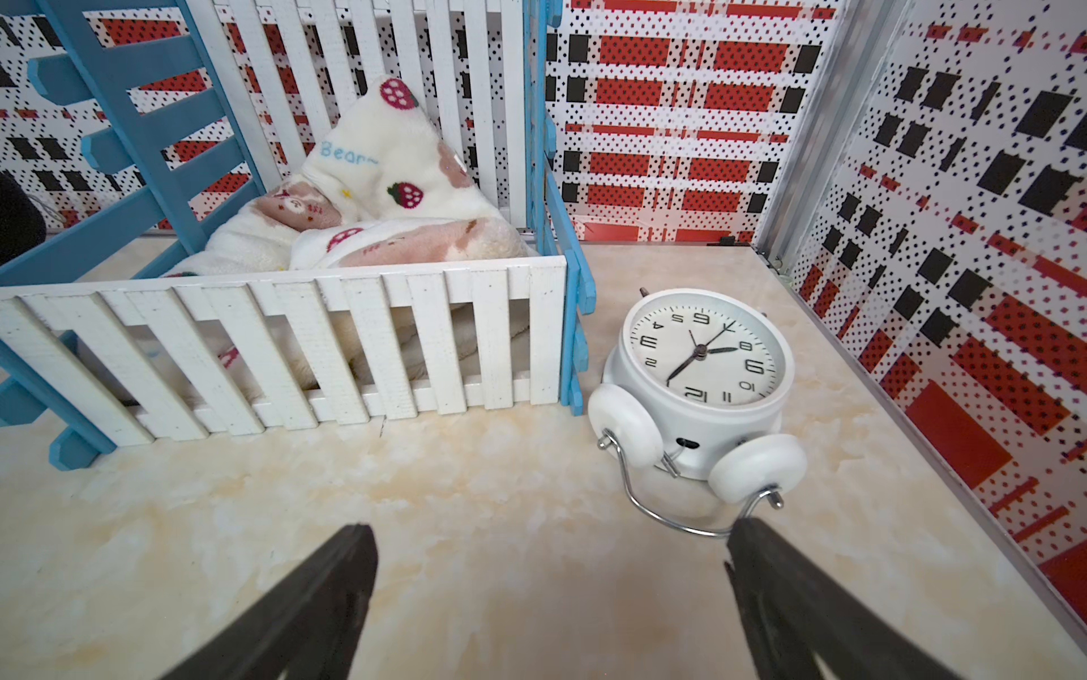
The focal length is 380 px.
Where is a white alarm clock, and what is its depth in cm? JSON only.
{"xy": [688, 400], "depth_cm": 20.3}
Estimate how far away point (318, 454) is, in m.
0.233
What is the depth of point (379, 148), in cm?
36.2
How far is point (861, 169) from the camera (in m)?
0.381
